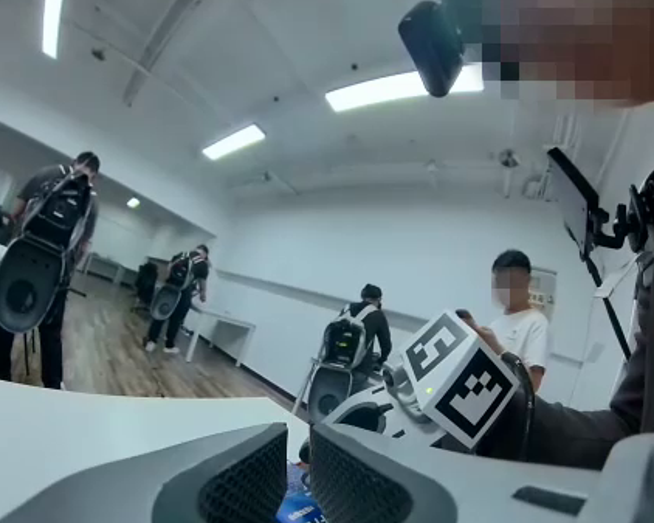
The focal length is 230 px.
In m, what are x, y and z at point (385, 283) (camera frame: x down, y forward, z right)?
(0.230, 2.597, 0.648)

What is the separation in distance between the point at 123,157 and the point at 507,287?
187.20 inches

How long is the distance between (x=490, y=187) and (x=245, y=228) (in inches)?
149.51

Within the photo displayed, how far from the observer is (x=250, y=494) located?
0.056m

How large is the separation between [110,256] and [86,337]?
9.406 ft

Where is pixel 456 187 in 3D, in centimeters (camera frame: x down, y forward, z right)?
(-89.7, 262.1, 149.6)

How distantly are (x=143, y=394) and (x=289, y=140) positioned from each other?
340.8cm

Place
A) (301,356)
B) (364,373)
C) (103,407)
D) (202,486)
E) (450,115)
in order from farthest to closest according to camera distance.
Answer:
(301,356) → (450,115) → (364,373) → (103,407) → (202,486)

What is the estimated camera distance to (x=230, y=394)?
2.107 metres

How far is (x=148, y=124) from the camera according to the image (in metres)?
3.029

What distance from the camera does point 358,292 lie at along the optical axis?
2.702 metres

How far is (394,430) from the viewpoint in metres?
0.159

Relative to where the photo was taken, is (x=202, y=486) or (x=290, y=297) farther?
(x=290, y=297)

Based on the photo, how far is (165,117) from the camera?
3.061 m

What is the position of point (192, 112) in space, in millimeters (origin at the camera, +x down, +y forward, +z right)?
(-2289, 2953, -1866)

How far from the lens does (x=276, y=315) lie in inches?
124.76

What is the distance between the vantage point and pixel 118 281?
3.978 metres

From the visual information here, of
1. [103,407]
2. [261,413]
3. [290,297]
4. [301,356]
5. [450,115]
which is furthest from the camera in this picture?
[290,297]

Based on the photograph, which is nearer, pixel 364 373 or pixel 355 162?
pixel 364 373

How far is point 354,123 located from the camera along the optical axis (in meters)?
2.623

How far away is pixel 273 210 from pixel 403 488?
422.3 cm

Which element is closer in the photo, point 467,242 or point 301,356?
point 467,242

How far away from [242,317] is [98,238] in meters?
3.539
